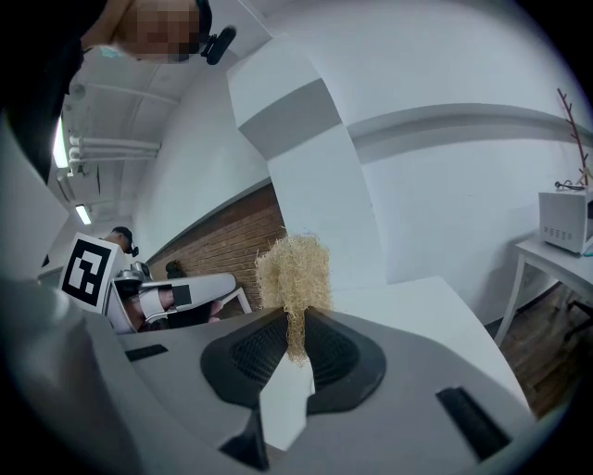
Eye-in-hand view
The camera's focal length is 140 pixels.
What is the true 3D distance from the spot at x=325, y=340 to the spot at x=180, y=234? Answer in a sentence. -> The real-world distance between the spot at x=325, y=340 and the spot at x=180, y=234 is approximately 180.4 centimetres.
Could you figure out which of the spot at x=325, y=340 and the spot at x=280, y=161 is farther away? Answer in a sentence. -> Between the spot at x=325, y=340 and the spot at x=280, y=161, the object deeper in the scene is the spot at x=280, y=161.
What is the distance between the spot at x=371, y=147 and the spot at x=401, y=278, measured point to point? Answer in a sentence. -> The estimated distance from the spot at x=401, y=278 to the spot at x=371, y=147 is 70.6 centimetres.
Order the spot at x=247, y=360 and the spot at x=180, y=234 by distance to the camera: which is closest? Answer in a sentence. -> Of the spot at x=247, y=360 and the spot at x=180, y=234, nearest the camera position is the spot at x=247, y=360.
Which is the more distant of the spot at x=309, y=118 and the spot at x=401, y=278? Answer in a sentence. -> Checking the spot at x=309, y=118 against the spot at x=401, y=278, the farther from the camera turns out to be the spot at x=401, y=278.
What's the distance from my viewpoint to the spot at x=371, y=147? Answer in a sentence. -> From where the picture was taken, the spot at x=371, y=147 is about 58.0 centimetres away.
